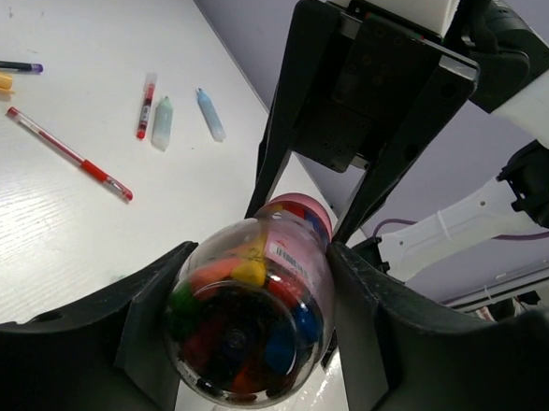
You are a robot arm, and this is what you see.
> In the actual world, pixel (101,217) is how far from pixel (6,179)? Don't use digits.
Four inches.
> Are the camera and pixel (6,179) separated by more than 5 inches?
Yes.
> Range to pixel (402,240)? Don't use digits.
Twenty-one inches.
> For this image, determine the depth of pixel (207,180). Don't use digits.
Twenty-two inches.
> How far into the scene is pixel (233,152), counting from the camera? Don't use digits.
Twenty-five inches.
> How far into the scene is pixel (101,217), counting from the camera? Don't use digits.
Sixteen inches.
